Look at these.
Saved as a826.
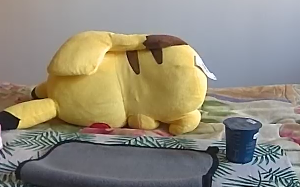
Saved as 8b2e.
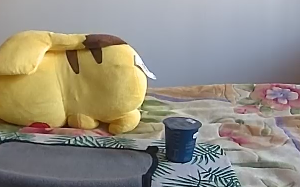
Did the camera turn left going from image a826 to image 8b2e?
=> no
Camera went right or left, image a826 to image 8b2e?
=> right
